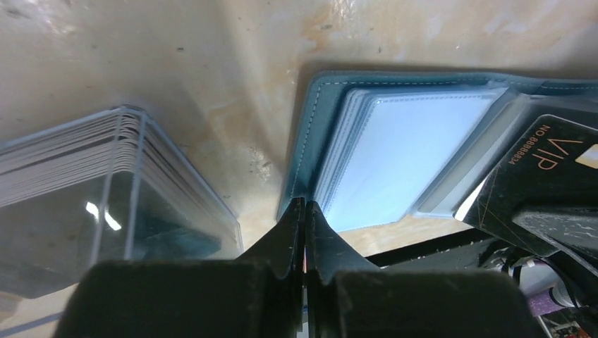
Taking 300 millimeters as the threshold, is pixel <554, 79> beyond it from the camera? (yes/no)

no

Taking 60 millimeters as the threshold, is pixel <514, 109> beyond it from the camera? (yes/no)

yes

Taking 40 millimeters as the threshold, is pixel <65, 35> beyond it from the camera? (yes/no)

yes

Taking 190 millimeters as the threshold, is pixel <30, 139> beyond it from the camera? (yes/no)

no

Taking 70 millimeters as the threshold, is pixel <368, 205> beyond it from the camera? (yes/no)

yes

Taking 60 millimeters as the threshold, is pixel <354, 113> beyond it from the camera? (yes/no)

yes

